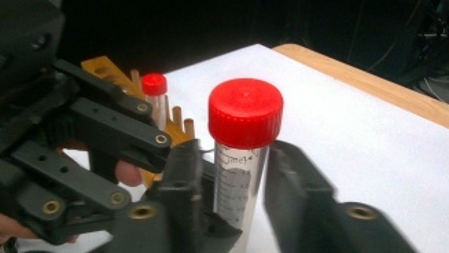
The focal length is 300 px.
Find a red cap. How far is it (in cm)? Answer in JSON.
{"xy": [246, 99], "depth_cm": 7.7}
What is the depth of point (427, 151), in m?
0.350
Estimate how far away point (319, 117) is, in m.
0.416
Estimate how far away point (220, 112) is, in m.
0.075
